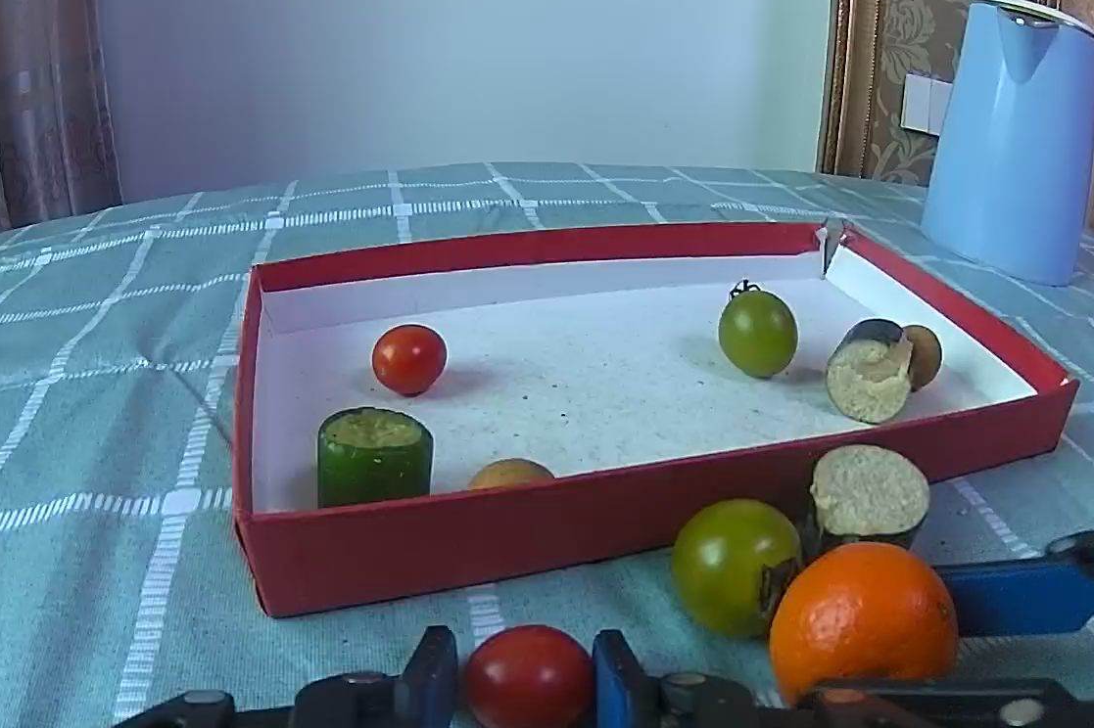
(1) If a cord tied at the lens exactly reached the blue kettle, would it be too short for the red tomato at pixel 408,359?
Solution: no
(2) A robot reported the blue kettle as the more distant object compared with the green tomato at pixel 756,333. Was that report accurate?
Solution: yes
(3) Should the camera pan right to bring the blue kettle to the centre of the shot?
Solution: yes
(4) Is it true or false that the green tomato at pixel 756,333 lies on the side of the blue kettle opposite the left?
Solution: false
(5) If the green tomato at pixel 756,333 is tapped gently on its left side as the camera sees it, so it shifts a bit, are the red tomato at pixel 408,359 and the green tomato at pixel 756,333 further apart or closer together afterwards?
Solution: further apart
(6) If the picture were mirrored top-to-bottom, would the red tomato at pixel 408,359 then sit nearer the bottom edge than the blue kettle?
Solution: no
